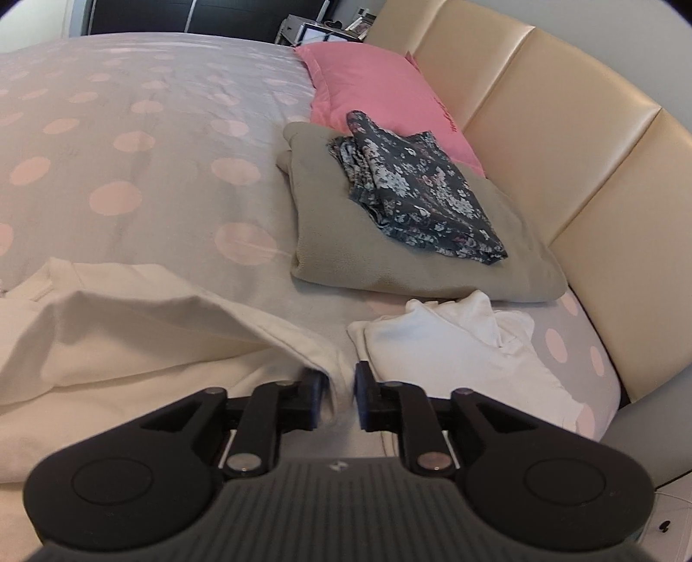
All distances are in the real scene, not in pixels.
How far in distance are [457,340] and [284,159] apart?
351 mm

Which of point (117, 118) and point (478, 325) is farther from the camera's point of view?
point (117, 118)

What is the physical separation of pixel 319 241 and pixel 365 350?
11.8cm

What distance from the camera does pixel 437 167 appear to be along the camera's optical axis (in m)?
0.486

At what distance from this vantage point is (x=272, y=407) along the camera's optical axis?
81 mm

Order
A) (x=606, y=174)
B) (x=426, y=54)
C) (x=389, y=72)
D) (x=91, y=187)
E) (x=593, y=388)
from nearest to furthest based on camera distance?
(x=91, y=187)
(x=593, y=388)
(x=606, y=174)
(x=389, y=72)
(x=426, y=54)

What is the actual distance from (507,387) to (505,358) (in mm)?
43

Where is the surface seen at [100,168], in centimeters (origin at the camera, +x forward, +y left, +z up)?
(33.5, 33.7, 17.2)

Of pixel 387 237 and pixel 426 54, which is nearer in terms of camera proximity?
pixel 387 237

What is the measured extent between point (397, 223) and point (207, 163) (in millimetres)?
294

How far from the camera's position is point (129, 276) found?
0.244 m

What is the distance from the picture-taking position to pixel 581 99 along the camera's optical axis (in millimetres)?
575

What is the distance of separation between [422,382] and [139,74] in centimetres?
91.0

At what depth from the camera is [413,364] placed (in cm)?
30.0

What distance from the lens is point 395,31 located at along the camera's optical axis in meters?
1.138

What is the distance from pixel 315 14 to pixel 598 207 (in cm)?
230.1

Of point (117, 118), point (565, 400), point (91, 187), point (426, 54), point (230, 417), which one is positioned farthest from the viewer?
point (426, 54)

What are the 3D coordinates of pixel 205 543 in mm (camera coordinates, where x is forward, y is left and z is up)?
(34, 20, -37)

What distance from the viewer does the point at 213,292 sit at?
0.991 ft

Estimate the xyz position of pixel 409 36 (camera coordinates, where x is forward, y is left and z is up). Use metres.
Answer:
(1.064, -0.292, 1.109)

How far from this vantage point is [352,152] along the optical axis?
1.368 feet

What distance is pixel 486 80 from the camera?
822 mm

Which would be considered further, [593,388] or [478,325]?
[593,388]
